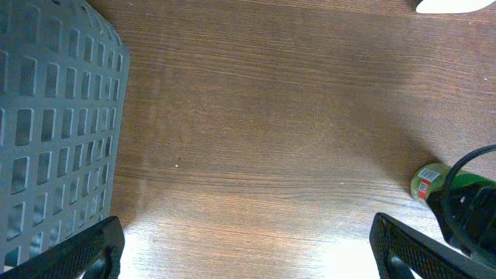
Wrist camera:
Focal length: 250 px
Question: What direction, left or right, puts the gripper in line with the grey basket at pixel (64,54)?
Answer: Left.

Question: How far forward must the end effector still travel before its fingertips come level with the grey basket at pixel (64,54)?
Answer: 15.3 centimeters.

